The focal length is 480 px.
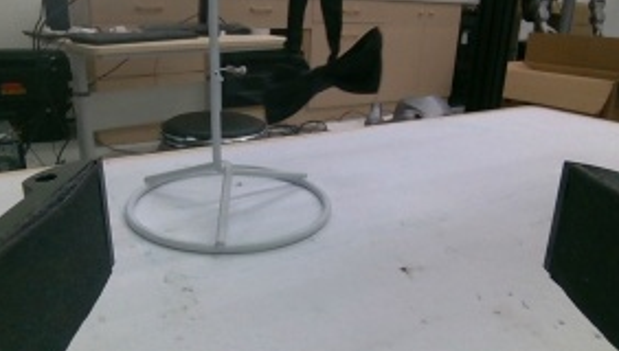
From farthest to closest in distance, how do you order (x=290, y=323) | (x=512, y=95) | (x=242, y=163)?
(x=512, y=95)
(x=242, y=163)
(x=290, y=323)

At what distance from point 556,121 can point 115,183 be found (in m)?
0.542

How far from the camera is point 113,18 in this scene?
2.356 m

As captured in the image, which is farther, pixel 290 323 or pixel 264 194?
pixel 264 194

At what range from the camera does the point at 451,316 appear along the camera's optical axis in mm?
231

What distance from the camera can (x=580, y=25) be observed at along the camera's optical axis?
2860 millimetres

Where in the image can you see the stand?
(227, 213)

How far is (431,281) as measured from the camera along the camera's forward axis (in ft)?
0.846

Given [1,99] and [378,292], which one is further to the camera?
[1,99]

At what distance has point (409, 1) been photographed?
9.229 ft

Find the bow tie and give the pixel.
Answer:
(328,75)

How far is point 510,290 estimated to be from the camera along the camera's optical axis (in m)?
0.253

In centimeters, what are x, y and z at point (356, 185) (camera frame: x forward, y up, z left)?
(38.5, -0.7, -3.7)

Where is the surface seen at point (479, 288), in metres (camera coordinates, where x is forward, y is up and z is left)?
(0.255, -0.058, -0.088)

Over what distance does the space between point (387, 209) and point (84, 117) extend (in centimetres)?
164.9

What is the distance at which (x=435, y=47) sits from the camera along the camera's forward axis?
303.3 centimetres

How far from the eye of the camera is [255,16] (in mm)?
2324

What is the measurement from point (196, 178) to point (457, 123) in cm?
35.2

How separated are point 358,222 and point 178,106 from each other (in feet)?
6.037
